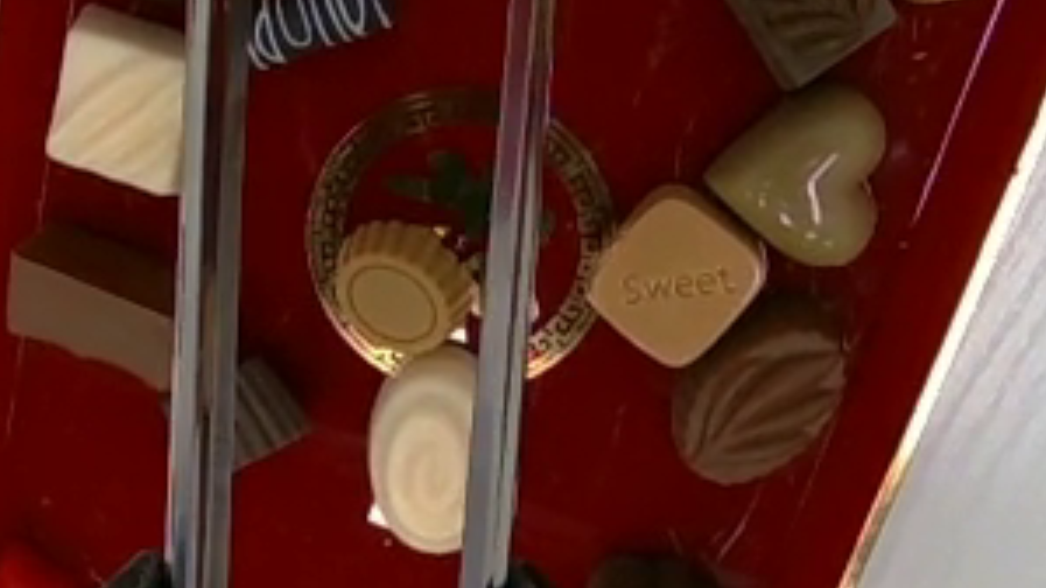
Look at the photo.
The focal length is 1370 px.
1. the tan square chocolate at <683, 274> how wide
approximately 24 mm
